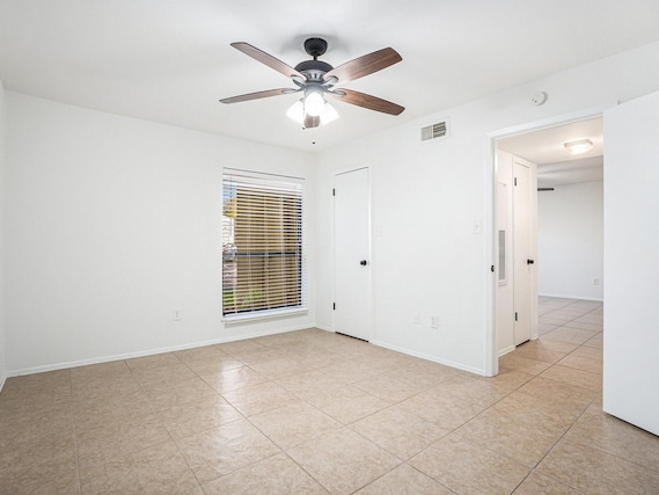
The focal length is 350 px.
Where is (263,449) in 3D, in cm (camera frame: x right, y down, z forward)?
(-39, 119, 205)

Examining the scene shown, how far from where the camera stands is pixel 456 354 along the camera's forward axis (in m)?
3.45

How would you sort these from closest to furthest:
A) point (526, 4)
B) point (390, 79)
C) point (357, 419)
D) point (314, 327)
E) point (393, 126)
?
point (526, 4)
point (357, 419)
point (390, 79)
point (393, 126)
point (314, 327)

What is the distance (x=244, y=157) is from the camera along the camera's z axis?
14.9ft

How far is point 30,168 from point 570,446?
15.5ft

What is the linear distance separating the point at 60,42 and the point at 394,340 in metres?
3.93

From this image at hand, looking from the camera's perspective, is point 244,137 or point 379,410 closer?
point 379,410

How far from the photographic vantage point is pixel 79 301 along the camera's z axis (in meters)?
3.42

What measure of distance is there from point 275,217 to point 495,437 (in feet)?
11.8

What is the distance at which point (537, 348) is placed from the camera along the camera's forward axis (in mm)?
4155

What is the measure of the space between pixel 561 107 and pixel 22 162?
4.65 metres

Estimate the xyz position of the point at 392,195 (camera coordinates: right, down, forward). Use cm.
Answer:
(73, -61, 410)

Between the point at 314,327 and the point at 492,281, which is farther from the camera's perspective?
the point at 314,327

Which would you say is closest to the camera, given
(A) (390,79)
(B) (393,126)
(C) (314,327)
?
(A) (390,79)

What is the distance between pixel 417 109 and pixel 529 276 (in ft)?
8.53

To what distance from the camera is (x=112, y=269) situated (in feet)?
11.9

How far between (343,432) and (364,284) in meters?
2.37

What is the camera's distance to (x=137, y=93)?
311 centimetres

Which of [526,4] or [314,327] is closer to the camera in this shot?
[526,4]

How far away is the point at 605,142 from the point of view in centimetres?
249

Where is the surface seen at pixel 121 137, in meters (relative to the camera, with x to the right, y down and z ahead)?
(-2.20, -1.16, 3.65)

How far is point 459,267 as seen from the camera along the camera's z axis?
3451mm

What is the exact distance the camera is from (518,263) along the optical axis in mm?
4270
